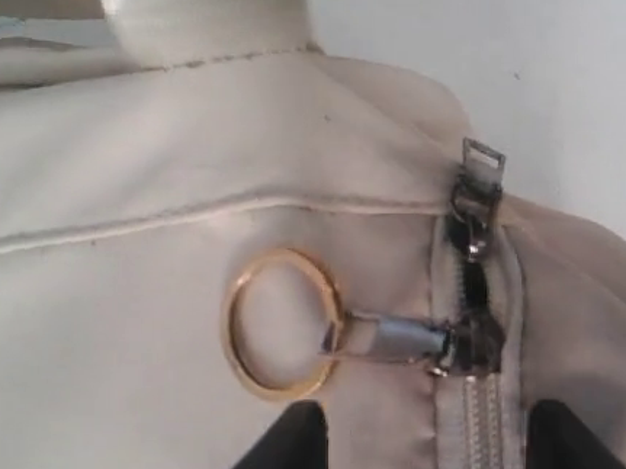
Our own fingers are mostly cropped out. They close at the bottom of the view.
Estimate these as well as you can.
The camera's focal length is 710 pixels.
The slider seen at x=471, y=346 relative to the end effector axis, up/down, as seen from the wrist camera? (Unit: mm) Number only. Use signs: + is up. -> +9
From the fingertips, how far forward (along the gripper axis) is the slider seen at x=471, y=346? (Unit: mm) Number only. -> 21
How far to the left or right of where the gripper is pointing is the slider seen at x=471, y=346? (Unit: mm) Number only. Use signs: + is right. -> +9
